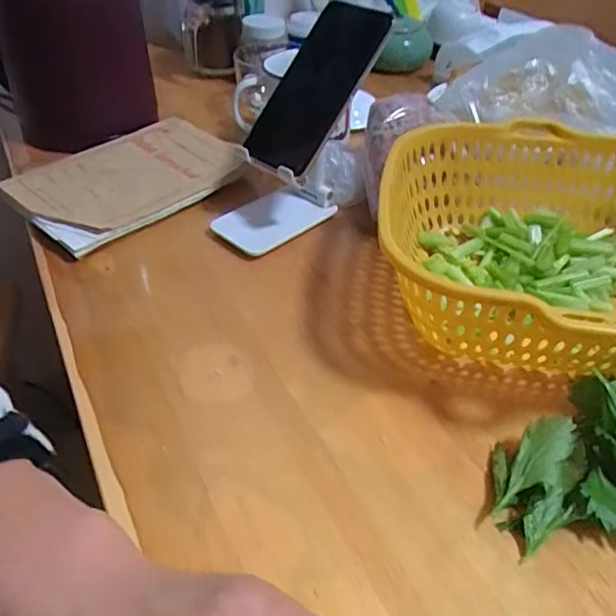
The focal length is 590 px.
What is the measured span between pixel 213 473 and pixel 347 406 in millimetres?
95

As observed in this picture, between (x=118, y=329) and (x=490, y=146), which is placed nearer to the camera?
(x=118, y=329)

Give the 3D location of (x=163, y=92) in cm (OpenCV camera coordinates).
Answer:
(-21.2, -31.6, 85.6)

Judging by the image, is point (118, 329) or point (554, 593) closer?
point (554, 593)

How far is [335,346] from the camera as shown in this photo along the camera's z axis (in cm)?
42.3

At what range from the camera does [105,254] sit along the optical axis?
514 mm

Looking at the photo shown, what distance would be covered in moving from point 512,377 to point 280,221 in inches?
9.61

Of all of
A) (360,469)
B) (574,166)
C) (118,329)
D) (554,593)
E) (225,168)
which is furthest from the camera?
(225,168)

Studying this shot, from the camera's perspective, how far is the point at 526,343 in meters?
0.363

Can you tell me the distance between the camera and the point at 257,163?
504 millimetres

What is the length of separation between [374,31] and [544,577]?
396mm

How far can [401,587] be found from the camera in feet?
0.964

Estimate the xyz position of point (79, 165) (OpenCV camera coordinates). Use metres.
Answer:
(-0.234, -0.146, 0.599)

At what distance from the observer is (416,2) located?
3.165 ft

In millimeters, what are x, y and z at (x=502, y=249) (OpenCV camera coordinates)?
(159, -48, 485)

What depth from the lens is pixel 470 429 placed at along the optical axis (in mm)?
372

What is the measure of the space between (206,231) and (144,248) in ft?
0.189

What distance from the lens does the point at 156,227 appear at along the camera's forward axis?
0.542m

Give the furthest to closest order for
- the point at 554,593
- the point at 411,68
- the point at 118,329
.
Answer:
the point at 411,68, the point at 118,329, the point at 554,593

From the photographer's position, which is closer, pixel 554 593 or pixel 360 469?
pixel 554 593

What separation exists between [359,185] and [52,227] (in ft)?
0.922

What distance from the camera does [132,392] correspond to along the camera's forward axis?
388mm

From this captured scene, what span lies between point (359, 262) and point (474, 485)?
0.220 meters
